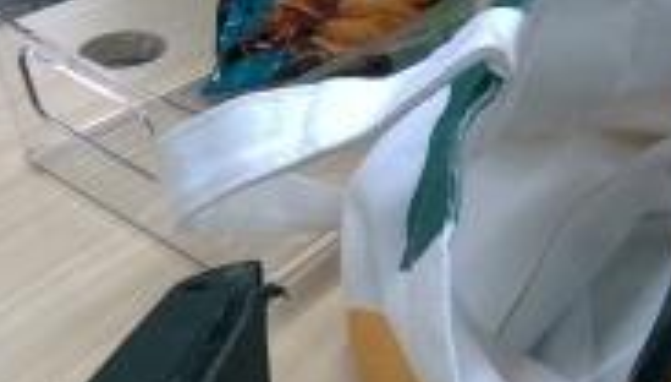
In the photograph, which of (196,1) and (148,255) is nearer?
(148,255)

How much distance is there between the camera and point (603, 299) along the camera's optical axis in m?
0.290

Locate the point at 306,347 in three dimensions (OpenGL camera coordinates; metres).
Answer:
(-0.010, -0.057, -0.290)

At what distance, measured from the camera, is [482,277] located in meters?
0.303

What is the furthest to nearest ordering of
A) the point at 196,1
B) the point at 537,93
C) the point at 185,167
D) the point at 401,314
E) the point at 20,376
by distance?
the point at 196,1 → the point at 537,93 → the point at 20,376 → the point at 185,167 → the point at 401,314

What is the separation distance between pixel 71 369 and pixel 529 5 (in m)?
0.197

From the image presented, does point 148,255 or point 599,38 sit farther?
point 148,255

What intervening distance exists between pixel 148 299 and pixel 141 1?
29.4cm

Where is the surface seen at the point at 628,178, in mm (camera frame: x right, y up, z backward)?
(130, 6, -340)

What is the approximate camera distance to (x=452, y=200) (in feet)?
0.502

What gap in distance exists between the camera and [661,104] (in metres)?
0.330

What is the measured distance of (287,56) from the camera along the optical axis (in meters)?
0.406

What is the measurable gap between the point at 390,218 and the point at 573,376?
9.5 cm

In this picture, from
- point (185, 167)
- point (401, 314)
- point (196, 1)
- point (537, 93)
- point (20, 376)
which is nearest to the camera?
point (401, 314)

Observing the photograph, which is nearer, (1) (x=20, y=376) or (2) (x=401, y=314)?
(2) (x=401, y=314)

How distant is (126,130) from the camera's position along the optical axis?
0.412 metres

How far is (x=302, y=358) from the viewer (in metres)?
0.286

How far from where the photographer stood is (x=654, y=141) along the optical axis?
0.346 meters

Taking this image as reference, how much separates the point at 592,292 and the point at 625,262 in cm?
2.5

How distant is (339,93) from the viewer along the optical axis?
19.5 centimetres

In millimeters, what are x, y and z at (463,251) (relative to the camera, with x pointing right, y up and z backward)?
(51, -24, -311)

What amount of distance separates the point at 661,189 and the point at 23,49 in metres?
0.268

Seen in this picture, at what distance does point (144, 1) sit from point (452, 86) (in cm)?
40.1
